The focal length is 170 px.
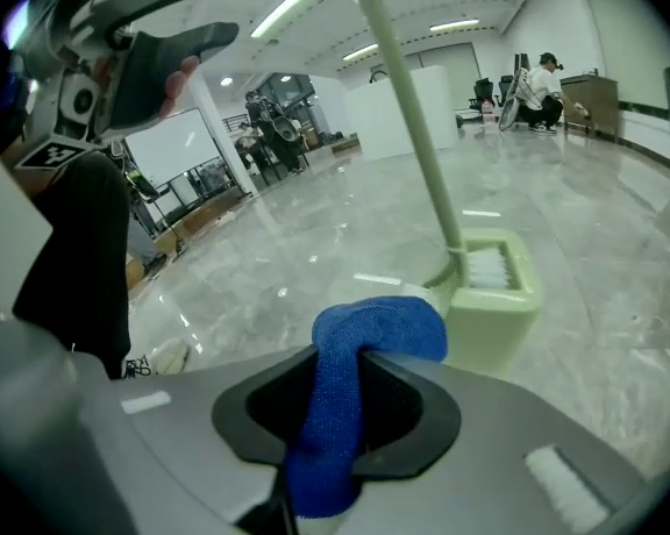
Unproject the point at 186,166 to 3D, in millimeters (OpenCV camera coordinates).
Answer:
(-2076, -1369, 1814)

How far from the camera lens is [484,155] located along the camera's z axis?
0.620 meters

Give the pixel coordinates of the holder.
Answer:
(493,301)

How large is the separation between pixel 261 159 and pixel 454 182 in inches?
146.08

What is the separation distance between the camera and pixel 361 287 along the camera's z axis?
0.297 metres

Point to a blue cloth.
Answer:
(342,406)

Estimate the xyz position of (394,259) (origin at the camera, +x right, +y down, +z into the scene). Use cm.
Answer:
(11.2, -1.4, 31.9)

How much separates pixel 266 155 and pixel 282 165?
0.372 m

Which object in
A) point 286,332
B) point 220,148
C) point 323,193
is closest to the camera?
point 286,332

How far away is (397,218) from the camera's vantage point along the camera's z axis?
0.435 meters

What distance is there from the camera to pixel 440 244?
30.1cm

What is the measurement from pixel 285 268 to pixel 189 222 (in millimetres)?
2861

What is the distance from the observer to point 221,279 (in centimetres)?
55.5

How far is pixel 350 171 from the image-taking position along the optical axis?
1.195 metres

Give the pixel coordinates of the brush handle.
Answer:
(415, 134)

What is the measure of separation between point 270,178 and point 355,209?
133.84 inches

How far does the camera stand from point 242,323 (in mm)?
338

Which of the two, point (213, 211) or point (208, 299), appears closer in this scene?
point (208, 299)

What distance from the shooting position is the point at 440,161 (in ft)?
2.395

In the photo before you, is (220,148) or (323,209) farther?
(220,148)
